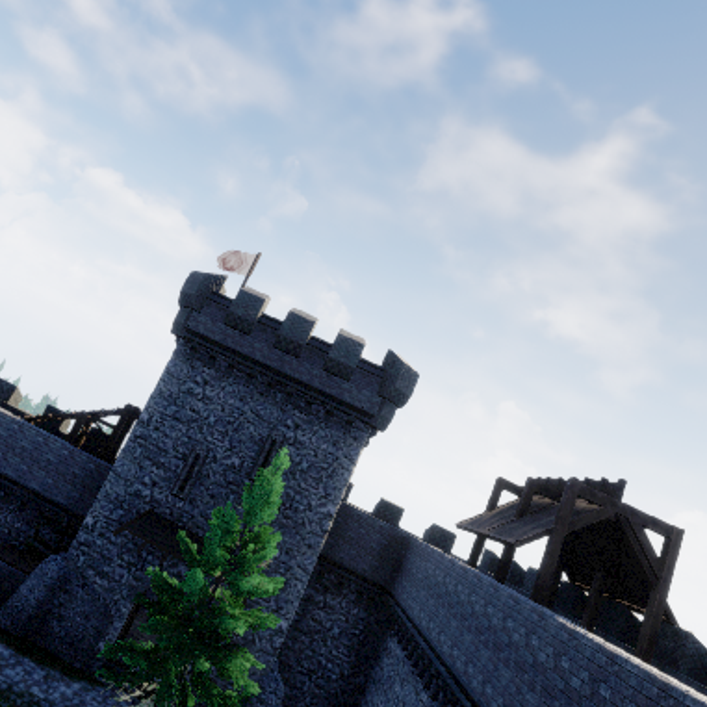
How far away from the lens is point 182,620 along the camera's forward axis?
1793 centimetres

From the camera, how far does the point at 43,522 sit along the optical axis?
95.0 feet

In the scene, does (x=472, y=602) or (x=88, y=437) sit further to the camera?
(x=88, y=437)

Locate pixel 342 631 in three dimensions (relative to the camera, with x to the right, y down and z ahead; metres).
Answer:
(-0.76, 12.59, 29.00)

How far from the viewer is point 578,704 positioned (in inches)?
457

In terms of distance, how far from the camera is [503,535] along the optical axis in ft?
61.1

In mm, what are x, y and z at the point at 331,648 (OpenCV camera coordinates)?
(-1263, 13253, 28813)

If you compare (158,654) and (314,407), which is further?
(314,407)

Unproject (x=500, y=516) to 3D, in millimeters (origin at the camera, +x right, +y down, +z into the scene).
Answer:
(4746, 5393, 21536)

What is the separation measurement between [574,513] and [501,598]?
3.48 m

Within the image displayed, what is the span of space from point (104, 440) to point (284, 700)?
52.6 ft

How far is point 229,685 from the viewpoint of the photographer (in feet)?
83.3

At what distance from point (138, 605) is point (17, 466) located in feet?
30.5

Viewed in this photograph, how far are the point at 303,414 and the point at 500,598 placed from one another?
1308 cm

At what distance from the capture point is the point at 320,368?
2765 centimetres

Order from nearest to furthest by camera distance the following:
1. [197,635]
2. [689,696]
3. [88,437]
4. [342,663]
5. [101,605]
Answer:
1. [689,696]
2. [197,635]
3. [101,605]
4. [342,663]
5. [88,437]

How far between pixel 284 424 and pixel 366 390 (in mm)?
4026

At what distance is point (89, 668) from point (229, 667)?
1148cm

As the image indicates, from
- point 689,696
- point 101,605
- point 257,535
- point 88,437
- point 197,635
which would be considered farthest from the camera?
point 88,437

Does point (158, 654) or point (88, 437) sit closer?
point (158, 654)

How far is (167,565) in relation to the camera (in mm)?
25918

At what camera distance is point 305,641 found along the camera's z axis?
28.7m

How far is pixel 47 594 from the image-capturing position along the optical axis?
81.5ft
